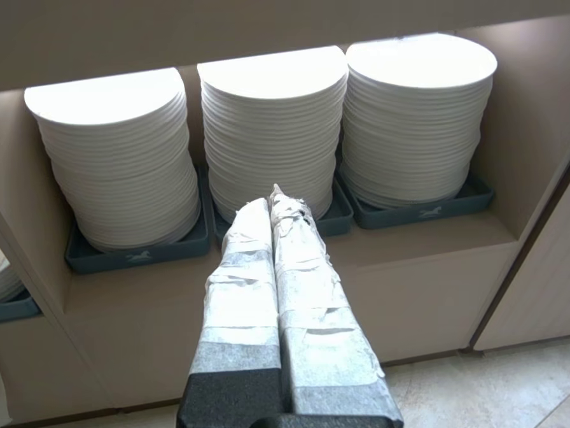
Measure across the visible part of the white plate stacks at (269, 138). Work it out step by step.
Actual size ≈ 22.5 cm
Opposite edges: (204, 145), (339, 131)
Size in the image = sqrt((339 - 204)^2 + (145 - 131)^2) = 136 px
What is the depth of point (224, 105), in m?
0.61
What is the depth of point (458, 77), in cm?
61.5
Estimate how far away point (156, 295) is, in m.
0.69
